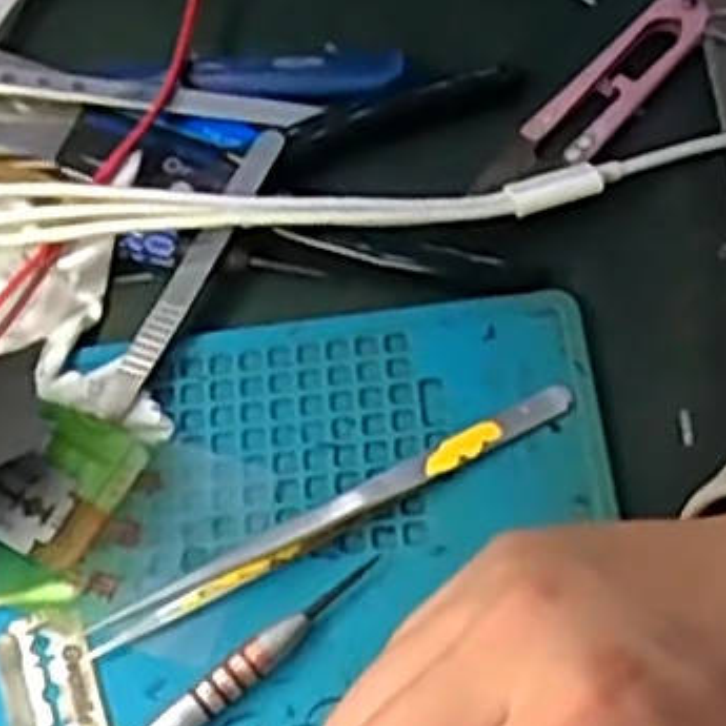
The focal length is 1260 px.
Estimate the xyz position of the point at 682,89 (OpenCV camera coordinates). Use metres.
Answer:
(0.098, -0.084, 0.382)

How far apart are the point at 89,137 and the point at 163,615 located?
157 mm

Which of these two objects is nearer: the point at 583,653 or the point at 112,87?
the point at 583,653

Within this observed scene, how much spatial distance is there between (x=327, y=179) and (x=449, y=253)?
42 millimetres

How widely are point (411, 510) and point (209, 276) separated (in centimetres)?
9.2

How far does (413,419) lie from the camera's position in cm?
33.3

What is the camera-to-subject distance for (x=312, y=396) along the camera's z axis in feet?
1.114

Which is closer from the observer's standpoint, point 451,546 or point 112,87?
point 451,546

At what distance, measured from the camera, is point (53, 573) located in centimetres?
31.7

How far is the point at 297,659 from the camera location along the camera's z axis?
303 millimetres

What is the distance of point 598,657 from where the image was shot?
0.715ft

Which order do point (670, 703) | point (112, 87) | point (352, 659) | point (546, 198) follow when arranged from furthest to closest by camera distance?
point (112, 87), point (546, 198), point (352, 659), point (670, 703)

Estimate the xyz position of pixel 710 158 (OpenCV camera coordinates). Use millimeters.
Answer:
(102, -60, 366)

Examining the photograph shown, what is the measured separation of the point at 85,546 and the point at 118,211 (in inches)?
3.69

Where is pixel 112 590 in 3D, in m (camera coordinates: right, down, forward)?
(-0.062, 0.057, 0.316)

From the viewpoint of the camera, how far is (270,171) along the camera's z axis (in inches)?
14.15

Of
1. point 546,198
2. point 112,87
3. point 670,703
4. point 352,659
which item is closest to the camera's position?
point 670,703

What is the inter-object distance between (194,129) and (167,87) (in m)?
0.015

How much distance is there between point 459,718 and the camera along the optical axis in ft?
0.746

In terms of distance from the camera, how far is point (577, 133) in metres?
0.376

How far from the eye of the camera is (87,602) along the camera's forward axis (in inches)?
12.38

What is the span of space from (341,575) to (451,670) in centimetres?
7.9

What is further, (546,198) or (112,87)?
(112,87)
